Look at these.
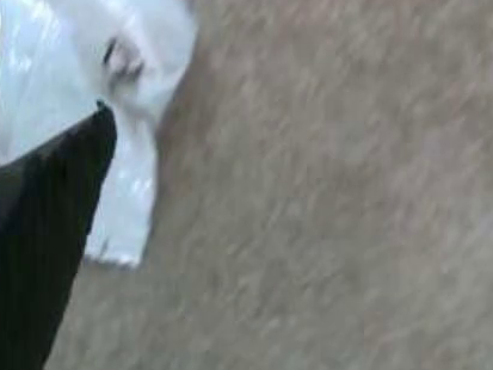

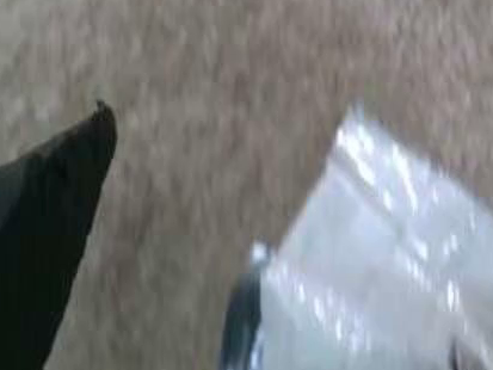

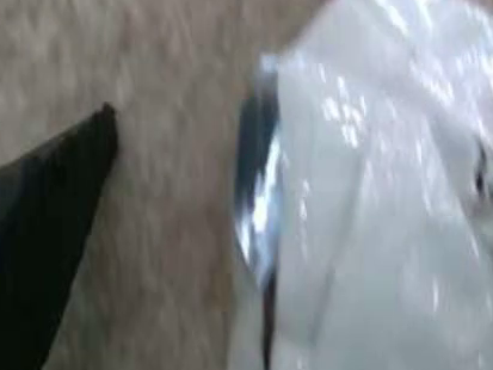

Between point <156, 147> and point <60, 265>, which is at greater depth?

point <156, 147>

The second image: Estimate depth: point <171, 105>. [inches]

about 5.7 inches

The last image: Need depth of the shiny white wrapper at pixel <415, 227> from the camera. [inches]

about 3.6 inches

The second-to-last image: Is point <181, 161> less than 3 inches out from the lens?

nope

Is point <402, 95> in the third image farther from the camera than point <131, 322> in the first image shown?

nope

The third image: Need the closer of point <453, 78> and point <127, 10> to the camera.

point <453, 78>

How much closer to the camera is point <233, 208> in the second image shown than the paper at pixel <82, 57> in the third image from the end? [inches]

0.9 inches

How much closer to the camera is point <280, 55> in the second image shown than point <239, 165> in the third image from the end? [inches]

1.5 inches

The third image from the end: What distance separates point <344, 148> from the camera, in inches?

about 7.6 inches

